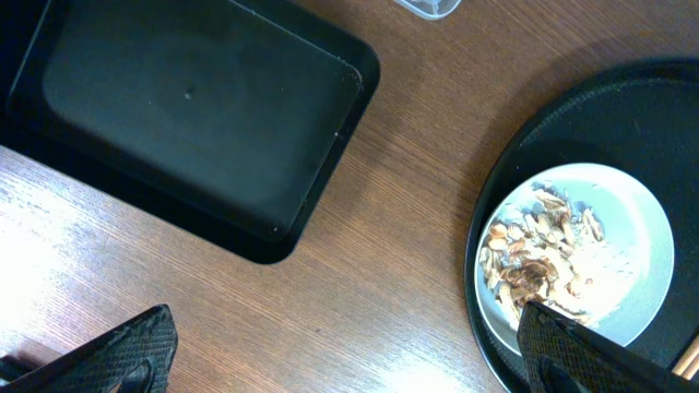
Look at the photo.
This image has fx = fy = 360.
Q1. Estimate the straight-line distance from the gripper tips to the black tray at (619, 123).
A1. 35.5 centimeters

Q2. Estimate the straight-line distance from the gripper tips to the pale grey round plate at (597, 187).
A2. 32.4 centimeters

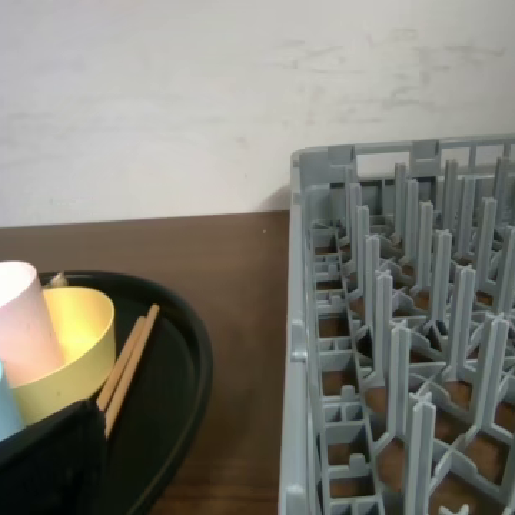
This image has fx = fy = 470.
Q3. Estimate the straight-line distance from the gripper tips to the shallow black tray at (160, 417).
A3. 25.9 centimeters

